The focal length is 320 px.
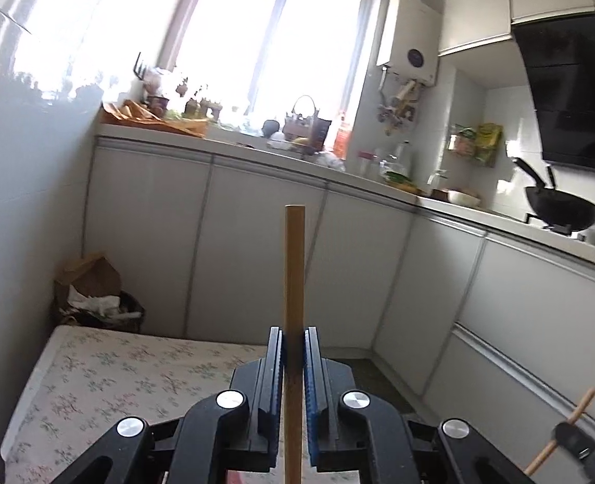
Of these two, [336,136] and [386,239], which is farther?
[336,136]

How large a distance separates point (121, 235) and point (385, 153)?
4.391ft

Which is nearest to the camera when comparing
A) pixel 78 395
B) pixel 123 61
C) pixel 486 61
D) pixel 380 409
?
pixel 380 409

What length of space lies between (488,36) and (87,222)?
175.1 centimetres

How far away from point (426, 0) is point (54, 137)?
81.01 inches

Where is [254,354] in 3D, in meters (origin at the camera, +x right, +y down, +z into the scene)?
(-0.096, 0.248, 0.680)

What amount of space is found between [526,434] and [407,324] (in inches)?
25.35

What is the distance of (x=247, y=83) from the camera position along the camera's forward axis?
1.540 m

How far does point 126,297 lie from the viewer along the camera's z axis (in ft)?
2.668

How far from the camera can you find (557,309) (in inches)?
23.60

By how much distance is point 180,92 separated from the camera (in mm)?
1373

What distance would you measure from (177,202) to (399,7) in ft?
5.186

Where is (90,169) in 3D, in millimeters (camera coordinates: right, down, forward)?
(-649, -236, 840)

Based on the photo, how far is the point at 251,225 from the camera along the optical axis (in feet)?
3.435

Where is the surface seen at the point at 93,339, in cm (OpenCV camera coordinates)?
(-41.9, 19.5, 54.1)

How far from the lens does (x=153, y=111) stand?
1.321 m

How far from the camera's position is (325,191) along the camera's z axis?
3.611ft

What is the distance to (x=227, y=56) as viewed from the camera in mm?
1477

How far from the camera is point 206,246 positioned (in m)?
1.016

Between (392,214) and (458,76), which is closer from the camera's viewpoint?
(392,214)

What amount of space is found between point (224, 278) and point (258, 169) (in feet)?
1.253

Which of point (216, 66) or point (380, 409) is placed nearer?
point (380, 409)

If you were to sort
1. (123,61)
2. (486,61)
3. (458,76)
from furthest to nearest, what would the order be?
(458,76)
(486,61)
(123,61)
